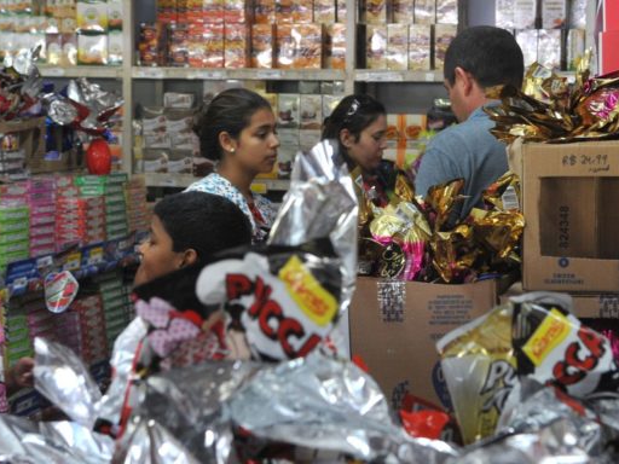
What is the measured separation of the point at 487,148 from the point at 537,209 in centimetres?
95

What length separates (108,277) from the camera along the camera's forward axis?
4.80 meters

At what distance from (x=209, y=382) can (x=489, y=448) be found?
0.31 meters

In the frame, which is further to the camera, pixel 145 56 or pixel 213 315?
pixel 145 56

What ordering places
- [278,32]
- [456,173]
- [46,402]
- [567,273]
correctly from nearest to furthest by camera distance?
[567,273], [456,173], [46,402], [278,32]

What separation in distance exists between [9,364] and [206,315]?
301 cm

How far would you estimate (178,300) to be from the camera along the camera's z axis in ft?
3.82

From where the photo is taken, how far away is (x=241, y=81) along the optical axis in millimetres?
5394

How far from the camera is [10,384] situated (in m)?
2.71

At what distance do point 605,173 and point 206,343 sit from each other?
3.18 feet

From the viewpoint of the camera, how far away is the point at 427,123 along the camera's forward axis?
16.4ft

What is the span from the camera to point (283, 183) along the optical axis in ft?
17.2

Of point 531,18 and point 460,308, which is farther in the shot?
point 531,18

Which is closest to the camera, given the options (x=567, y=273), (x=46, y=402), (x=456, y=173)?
(x=567, y=273)

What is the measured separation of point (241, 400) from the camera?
3.78ft

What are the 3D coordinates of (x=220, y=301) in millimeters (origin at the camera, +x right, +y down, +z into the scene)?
(-95, 75, 1156)

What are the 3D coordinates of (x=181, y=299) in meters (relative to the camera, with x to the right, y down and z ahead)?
(-0.14, 0.07, 1.16)

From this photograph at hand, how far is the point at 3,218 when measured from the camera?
3.92 metres

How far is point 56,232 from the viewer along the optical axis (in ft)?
14.0

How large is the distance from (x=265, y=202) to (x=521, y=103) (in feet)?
4.97

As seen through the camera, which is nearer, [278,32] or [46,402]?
[46,402]

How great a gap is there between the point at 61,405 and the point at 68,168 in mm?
3502

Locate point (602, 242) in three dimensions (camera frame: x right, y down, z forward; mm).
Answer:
(574, 20, 2072)
